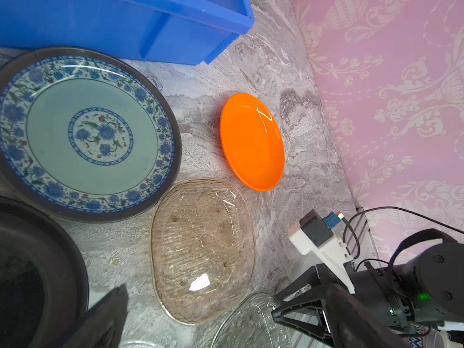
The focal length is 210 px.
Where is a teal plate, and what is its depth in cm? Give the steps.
Location: (79, 133)
Edge pixels: (48, 211), (111, 57)
Apparent span = √((111 − 48)² + (211 − 57)²) = 166 px
Real span ≈ 14.5 cm
Distance from the camera = focal length × real span ÷ apparent span = 210 × 14.5 ÷ 166 = 18.3 cm
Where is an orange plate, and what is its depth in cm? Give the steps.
Location: (252, 141)
Edge pixels: (234, 95), (269, 189)
Apparent span = √((269 − 234)² + (189 − 95)²) = 100 px
Real span ≈ 14.9 cm
Distance from the camera = focal length × real span ÷ apparent span = 210 × 14.9 ÷ 100 = 31.3 cm
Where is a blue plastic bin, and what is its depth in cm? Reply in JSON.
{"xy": [165, 31], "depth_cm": 19.8}
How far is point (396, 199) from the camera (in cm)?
59.9
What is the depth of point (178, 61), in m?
0.267
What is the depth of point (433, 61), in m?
0.475
